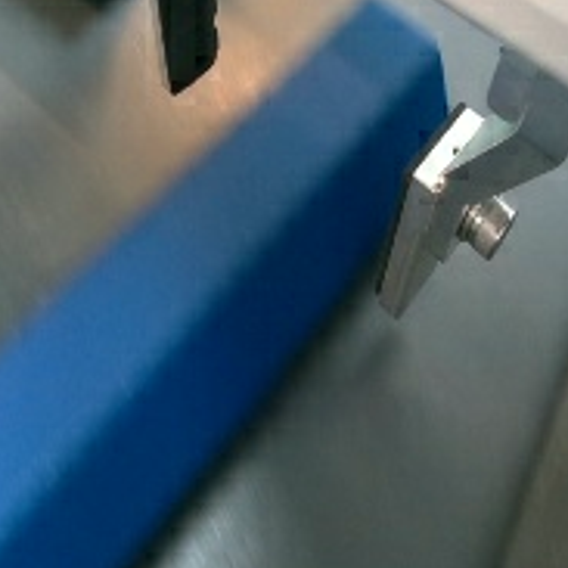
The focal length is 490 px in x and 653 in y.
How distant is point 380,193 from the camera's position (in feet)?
0.447

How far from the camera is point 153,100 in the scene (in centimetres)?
18.8

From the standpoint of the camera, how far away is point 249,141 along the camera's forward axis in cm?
12.2

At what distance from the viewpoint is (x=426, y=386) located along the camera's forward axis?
146 millimetres

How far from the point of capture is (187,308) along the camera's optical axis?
105mm

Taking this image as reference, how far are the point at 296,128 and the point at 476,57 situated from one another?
11.4 cm

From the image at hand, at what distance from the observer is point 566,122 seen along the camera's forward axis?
0.089 meters

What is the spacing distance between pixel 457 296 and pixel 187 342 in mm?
93

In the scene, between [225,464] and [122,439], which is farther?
[225,464]

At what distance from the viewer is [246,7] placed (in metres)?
0.209

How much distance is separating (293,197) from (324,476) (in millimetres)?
59

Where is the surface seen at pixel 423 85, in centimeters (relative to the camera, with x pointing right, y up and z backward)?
(3.9, 4.2, -13.5)

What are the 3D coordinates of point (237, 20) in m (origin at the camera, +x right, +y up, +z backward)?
(-0.020, 0.086, -0.206)

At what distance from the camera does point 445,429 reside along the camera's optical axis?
14.1 cm

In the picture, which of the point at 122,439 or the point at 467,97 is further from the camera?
the point at 467,97

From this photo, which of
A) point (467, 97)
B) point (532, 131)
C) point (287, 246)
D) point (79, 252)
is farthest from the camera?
point (467, 97)

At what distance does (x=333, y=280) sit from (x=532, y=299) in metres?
0.069

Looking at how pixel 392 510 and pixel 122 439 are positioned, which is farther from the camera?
pixel 392 510

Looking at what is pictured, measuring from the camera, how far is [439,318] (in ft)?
0.507

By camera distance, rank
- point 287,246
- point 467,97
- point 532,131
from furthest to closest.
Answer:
point 467,97 > point 287,246 > point 532,131

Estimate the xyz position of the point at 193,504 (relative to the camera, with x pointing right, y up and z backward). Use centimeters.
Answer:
(-2.5, -4.5, -13.2)

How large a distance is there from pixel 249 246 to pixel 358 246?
4.0 cm
